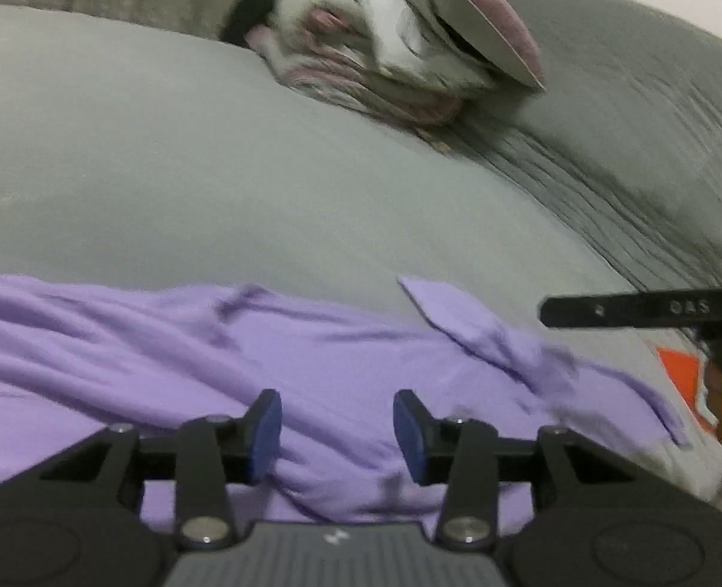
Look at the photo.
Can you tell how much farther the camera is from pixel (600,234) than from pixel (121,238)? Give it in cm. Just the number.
58.5

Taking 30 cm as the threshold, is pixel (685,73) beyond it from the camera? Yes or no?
Yes.

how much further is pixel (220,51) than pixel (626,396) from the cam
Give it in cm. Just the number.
71.8

